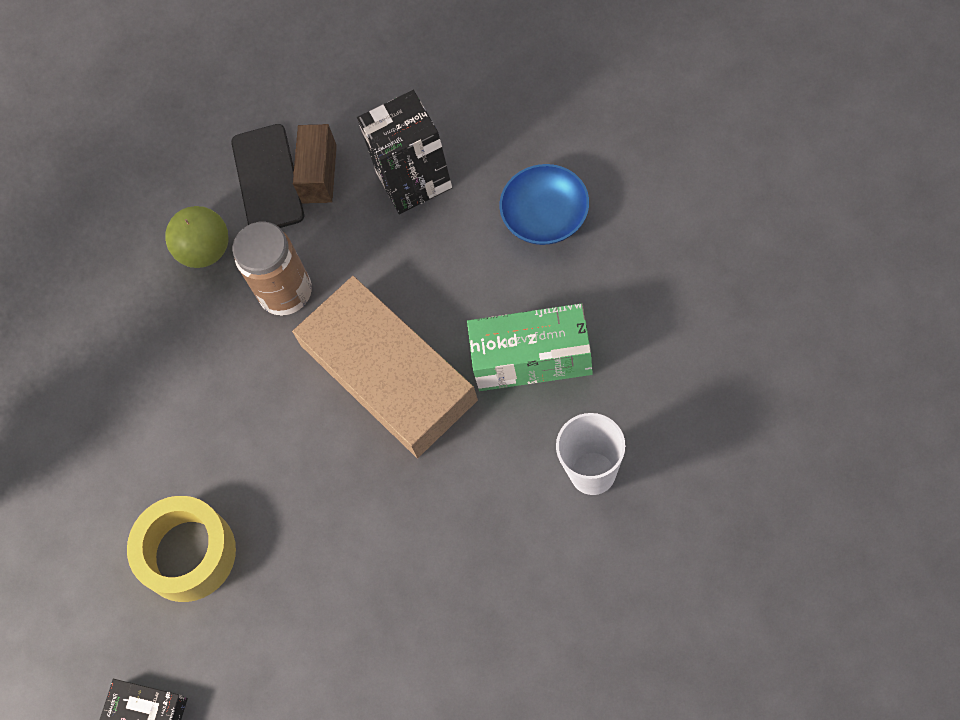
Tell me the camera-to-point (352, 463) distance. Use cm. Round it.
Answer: 156 centimetres
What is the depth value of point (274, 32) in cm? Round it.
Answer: 180 centimetres
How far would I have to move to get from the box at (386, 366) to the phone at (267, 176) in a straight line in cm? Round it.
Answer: 33 centimetres
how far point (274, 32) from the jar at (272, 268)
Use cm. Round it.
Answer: 43 centimetres
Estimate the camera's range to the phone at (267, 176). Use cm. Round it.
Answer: 171 centimetres
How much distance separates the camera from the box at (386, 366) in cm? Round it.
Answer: 155 centimetres
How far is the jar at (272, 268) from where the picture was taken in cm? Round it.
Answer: 153 centimetres
